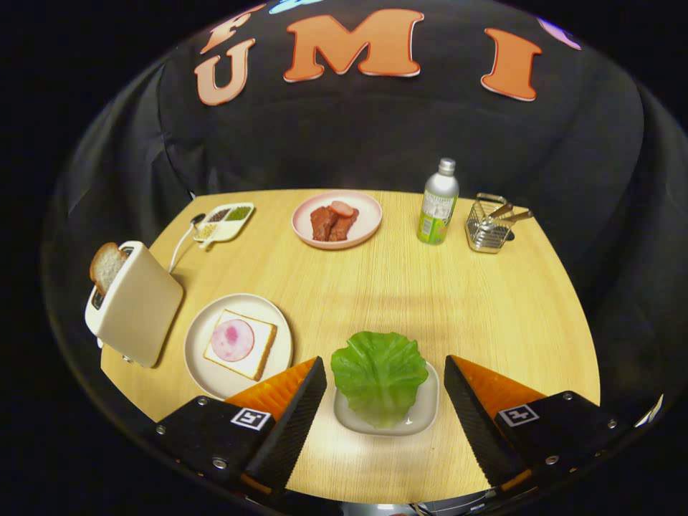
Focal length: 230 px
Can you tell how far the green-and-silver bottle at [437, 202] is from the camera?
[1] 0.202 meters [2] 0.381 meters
[2] 0.381 meters
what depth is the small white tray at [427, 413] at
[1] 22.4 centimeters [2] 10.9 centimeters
[1] 22.4 centimeters
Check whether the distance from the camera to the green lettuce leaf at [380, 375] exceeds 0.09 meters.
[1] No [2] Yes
[2] Yes
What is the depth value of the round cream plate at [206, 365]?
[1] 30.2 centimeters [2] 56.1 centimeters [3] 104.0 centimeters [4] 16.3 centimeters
[1] 30.2 centimeters
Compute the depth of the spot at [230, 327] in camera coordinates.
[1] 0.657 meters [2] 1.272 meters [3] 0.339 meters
[3] 0.339 meters
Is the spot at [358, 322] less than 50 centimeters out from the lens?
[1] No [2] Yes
[2] Yes
